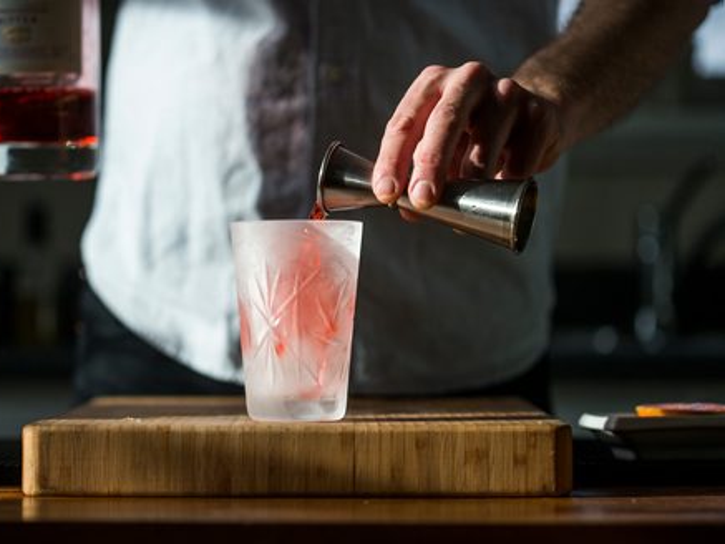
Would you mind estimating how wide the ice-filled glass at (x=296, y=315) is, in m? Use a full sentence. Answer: The ice-filled glass at (x=296, y=315) has a width of 0.06 meters.
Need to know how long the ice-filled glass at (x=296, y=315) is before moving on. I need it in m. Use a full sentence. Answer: The estimated length of the ice-filled glass at (x=296, y=315) is 0.11 meters.
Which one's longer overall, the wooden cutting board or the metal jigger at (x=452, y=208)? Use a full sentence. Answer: Taking the wooden cutting board and the metal jigger at (x=452, y=208) at their real sizes, the bigger is the wooden cutting board.
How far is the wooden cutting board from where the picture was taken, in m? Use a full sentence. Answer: The wooden cutting board sits 1.17 meters from the camera.
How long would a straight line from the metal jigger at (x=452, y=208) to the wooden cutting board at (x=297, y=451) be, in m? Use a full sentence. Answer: The segment joining the metal jigger at (x=452, y=208) and the wooden cutting board at (x=297, y=451) has a length of 0.16 meters.
